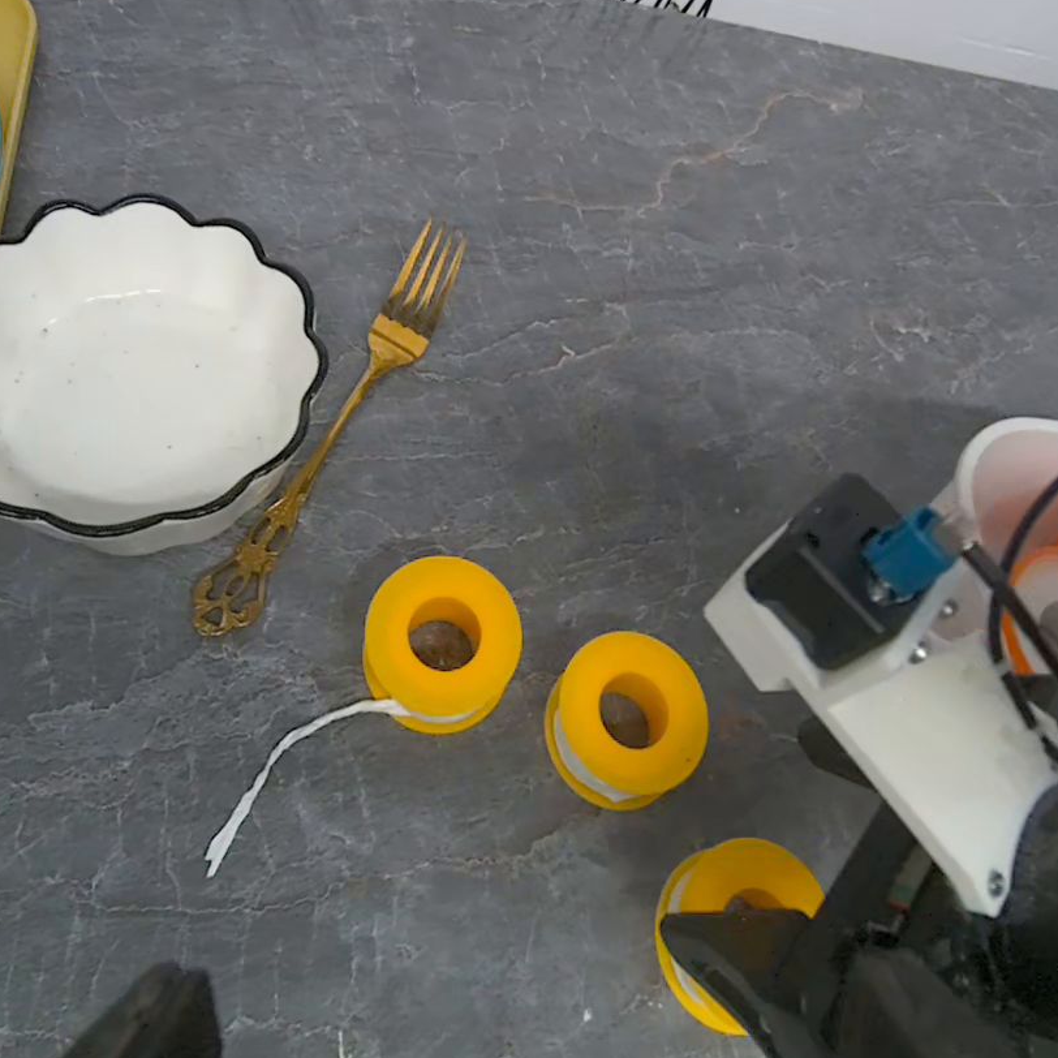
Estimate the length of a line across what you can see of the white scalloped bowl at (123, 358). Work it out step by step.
True span ≈ 13.2 cm
Opposite edges: (57, 533), (172, 203)
Span in the image = √((172 - 57)² + (533 - 203)²) = 349 px
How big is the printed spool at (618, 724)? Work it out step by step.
True span ≈ 6.2 cm
Opposite edges: (556, 771), (691, 670)
Span in the image = √((691 - 556)² + (771 - 670)²) = 169 px
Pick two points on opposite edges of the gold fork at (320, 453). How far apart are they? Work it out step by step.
True span ≈ 22.0 cm
Opposite edges: (205, 635), (459, 234)
Span in the image = √((459 - 205)² + (635 - 234)²) = 475 px
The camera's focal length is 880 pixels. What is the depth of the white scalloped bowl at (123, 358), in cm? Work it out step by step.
Depth = focal length · true span / span in the image = 880 · 13.2 / 349 = 33.3 cm
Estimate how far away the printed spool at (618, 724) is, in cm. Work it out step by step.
Depth = focal length · true span / span in the image = 880 · 6.2 / 169 = 32.3 cm
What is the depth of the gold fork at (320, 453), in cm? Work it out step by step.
Depth = focal length · true span / span in the image = 880 · 22.0 / 475 = 40.8 cm
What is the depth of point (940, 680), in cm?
22.0
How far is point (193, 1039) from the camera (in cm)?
9.2
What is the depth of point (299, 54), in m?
0.47
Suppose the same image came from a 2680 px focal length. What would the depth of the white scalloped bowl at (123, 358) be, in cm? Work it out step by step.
Depth = focal length · true span / span in the image = 2680 · 13.2 / 349 = 101.4 cm
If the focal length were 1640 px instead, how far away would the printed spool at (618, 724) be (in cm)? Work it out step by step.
Depth = focal length · true span / span in the image = 1640 · 6.2 / 169 = 60.2 cm
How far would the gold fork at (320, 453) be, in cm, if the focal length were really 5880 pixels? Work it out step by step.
Depth = focal length · true span / span in the image = 5880 · 22.0 / 475 = 272.3 cm
